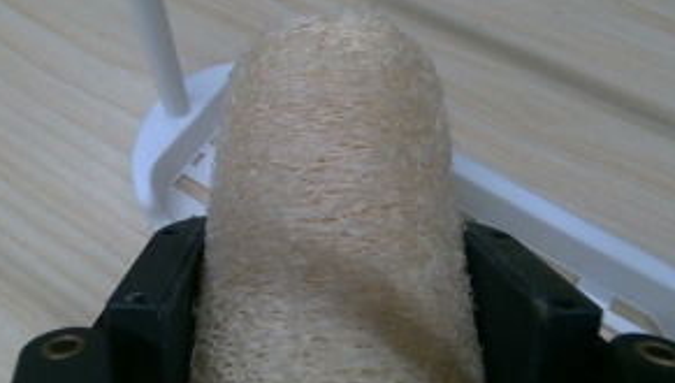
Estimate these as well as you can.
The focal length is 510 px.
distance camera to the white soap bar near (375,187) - not in this picture
